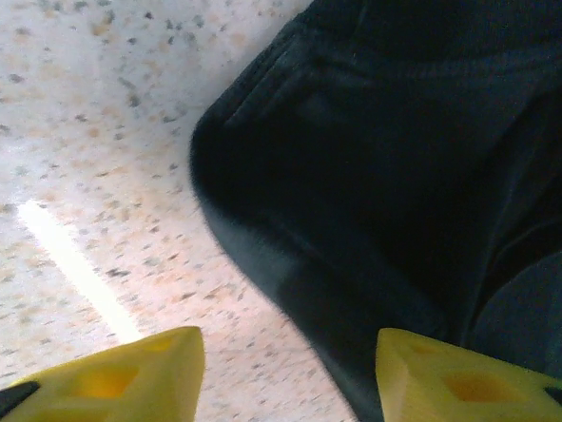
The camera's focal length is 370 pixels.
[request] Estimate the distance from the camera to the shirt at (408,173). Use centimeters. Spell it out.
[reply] Fourteen centimetres.
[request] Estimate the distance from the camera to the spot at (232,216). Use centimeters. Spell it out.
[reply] Twelve centimetres.
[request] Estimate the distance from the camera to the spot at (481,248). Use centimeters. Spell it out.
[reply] Fifteen centimetres.
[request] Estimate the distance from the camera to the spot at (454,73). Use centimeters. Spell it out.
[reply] Twelve centimetres.
